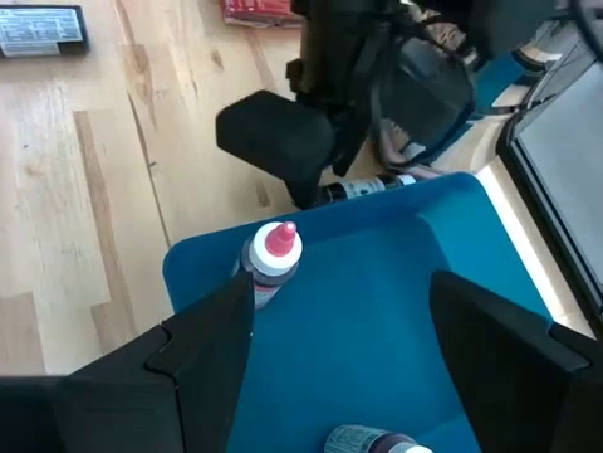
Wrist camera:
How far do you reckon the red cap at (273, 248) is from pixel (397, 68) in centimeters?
12.9 cm
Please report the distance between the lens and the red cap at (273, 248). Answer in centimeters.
21.8 cm
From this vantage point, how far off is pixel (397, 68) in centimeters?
23.9 cm
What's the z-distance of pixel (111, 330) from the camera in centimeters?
27.3 cm
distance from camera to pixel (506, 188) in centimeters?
43.1 cm
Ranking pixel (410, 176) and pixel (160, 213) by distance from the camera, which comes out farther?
Pixel (410, 176)
